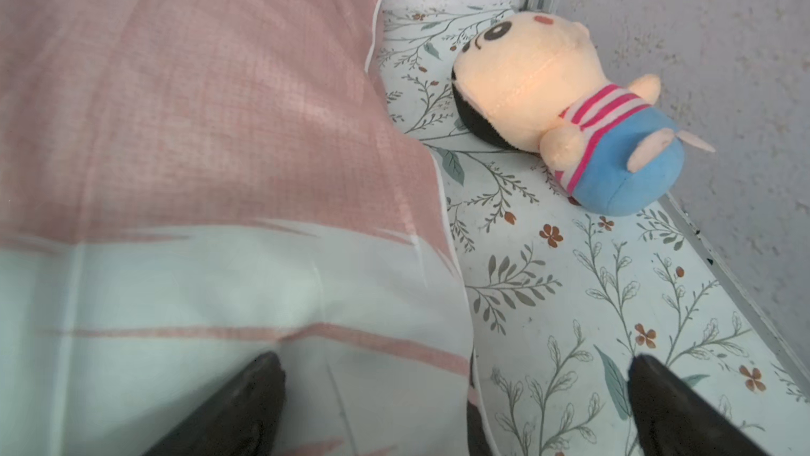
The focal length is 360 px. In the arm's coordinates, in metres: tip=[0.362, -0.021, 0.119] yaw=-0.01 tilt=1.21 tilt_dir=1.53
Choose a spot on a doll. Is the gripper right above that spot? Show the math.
Doll: pixel (570, 121)
Spot straight below the gripper: (439, 448)
Gap right in the image: about 0.076 m
Gap up in the image: about 0.159 m
Image right, in the arm's axes = (cos(yaw), sin(yaw)) = (cos(-0.01), sin(-0.01)) = (1.000, -0.010)
Image up, in the arm's axes = (-sin(yaw), cos(yaw)) = (0.010, 1.000)
Move = gap right * image right + gap up * image up = 0.076 * (1.000, -0.010) + 0.159 * (0.010, 1.000) = (0.078, 0.158) m
Goal = tip + move = (0.362, -0.021) + (0.078, 0.158) = (0.440, 0.137) m
Length of the move = sqrt(0.078^2 + 0.158^2) = 0.176 m
Lined up (within 0.02 m)? 0.176 >= 0.02, so no
